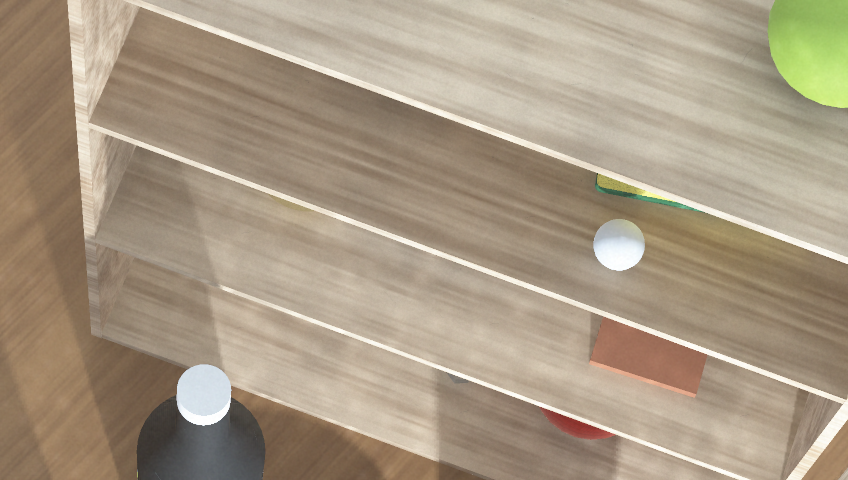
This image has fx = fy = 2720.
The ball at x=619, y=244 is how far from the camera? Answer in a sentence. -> Its depth is about 4.8 feet.
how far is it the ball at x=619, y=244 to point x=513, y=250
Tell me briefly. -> About 0.2 feet apart.
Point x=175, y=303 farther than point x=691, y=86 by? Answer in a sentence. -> That's about 1.6 feet.
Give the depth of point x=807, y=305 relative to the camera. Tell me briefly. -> 4.9 feet from the camera.
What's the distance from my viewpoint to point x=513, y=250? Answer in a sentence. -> I'd estimate 4.9 feet.
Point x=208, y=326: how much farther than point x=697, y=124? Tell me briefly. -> Approximately 1.6 feet.
